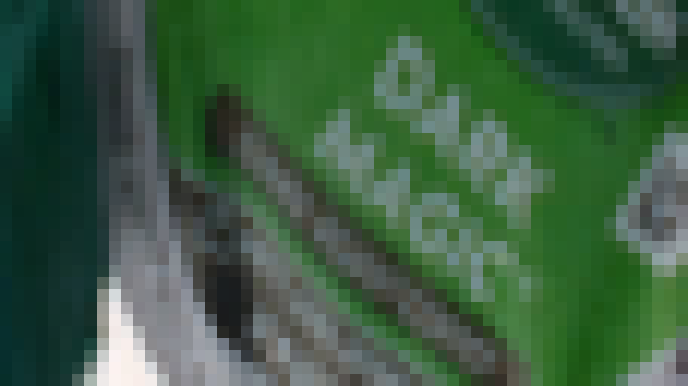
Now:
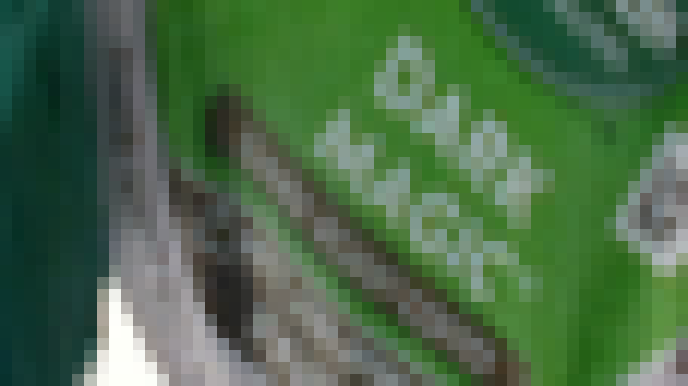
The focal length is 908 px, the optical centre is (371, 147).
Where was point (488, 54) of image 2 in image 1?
moved
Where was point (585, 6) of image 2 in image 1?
moved
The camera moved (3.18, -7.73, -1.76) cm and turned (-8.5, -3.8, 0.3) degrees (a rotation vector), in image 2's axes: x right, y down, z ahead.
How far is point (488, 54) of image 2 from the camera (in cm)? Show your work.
Same point in image 1: it moved, so can't triangulate
Estimated depth ≈ 11.1 cm
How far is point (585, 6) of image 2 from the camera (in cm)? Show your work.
Same point in image 1: it moved, so can't triangulate
Estimated depth ≈ 10.8 cm
